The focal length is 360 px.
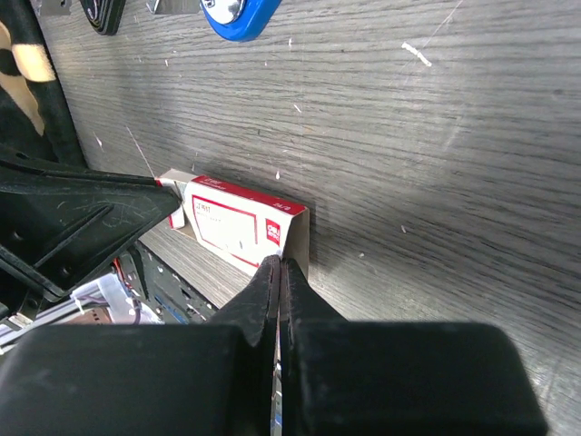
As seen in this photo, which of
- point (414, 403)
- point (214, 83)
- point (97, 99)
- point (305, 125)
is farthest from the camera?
point (97, 99)

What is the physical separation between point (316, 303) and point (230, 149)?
0.106 m

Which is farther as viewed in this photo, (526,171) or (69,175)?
(69,175)

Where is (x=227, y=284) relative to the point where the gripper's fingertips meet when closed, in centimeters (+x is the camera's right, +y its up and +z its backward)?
(-3.7, -2.5, -9.2)

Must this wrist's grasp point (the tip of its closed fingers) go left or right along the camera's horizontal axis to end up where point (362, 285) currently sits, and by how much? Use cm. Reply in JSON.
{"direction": "right", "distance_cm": 3.2}

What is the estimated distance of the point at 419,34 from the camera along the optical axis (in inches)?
3.48

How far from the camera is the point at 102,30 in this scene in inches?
8.67

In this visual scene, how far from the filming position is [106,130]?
0.316m

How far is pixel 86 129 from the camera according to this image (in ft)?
1.202

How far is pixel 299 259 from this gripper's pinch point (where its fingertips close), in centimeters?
0.9

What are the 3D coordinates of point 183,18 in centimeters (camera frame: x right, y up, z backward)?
(-4.7, 9.3, -16.2)

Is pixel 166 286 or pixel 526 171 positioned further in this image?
pixel 166 286

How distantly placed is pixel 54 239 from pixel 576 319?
0.218 meters

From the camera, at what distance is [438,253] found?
0.356 ft

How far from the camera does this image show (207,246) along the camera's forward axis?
0.193 meters

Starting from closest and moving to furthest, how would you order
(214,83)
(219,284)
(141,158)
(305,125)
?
(305,125) → (214,83) → (219,284) → (141,158)

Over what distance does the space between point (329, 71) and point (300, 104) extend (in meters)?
0.018

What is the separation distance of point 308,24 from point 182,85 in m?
0.095

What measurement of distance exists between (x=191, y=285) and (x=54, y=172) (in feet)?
0.499

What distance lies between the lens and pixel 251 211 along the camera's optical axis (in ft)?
0.498

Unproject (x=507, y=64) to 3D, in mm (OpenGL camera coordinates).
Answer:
(49, 35, -77)

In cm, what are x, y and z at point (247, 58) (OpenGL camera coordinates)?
(-1.5, 6.5, -14.0)

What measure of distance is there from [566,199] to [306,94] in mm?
82

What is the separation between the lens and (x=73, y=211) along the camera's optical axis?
184mm

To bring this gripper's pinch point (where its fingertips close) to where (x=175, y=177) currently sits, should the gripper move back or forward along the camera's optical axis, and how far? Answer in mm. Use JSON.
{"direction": "forward", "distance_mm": 48}

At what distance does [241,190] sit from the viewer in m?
0.163

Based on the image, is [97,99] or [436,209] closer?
[436,209]
